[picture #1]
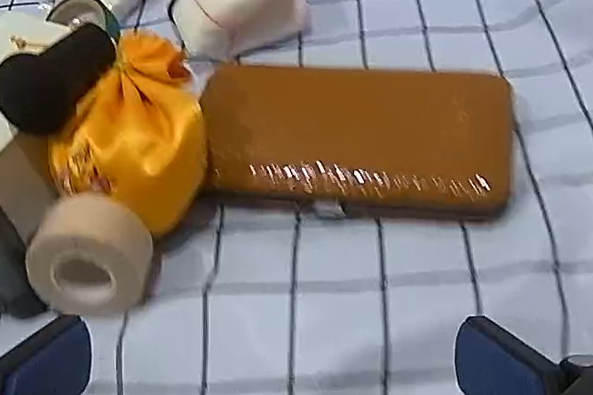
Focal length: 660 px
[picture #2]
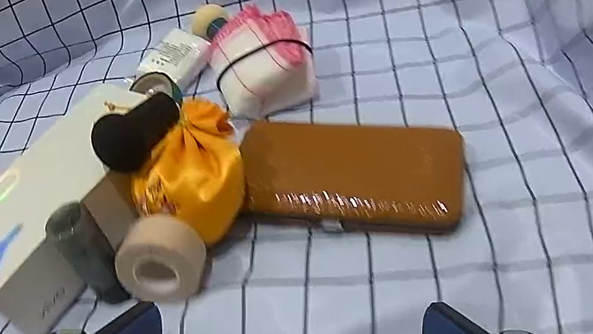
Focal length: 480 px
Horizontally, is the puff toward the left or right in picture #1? left
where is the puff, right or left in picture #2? left
